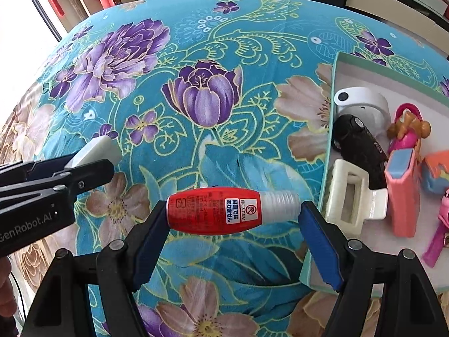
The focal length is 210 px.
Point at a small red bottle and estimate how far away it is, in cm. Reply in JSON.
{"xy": [214, 209], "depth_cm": 10.5}
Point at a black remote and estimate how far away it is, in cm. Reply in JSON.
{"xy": [361, 148], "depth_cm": 14.2}
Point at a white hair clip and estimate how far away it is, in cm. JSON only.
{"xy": [351, 201], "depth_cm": 12.9}
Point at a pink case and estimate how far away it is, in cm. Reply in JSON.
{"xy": [401, 184], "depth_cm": 9.6}
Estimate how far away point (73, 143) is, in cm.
19.6
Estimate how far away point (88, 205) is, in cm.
16.2
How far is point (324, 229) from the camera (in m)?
0.08
